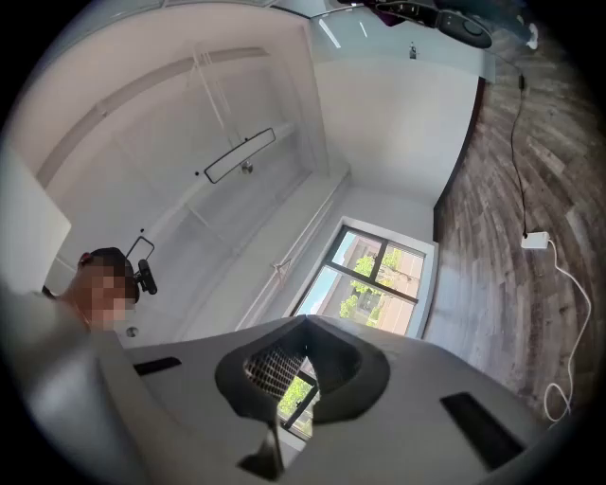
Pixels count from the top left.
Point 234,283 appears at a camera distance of 199.0 cm.
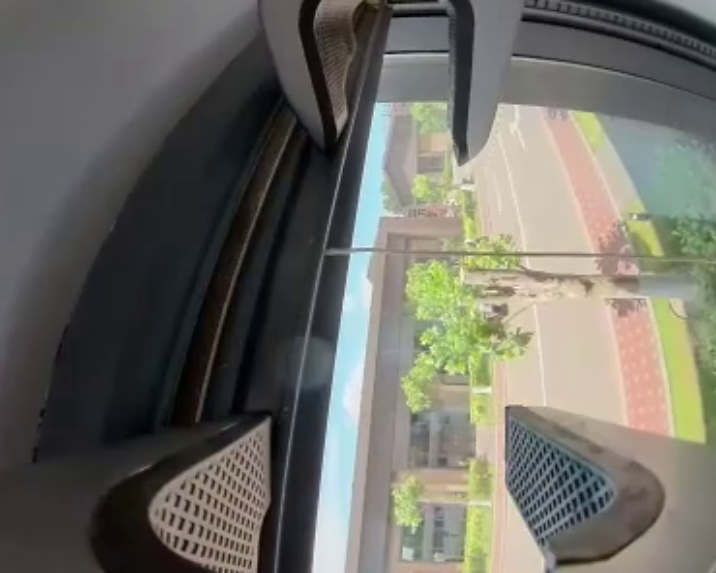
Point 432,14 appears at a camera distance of 26.9 cm.
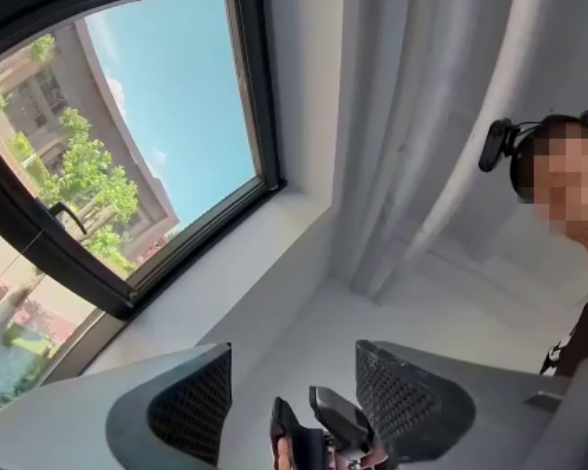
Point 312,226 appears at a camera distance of 81.4 cm.
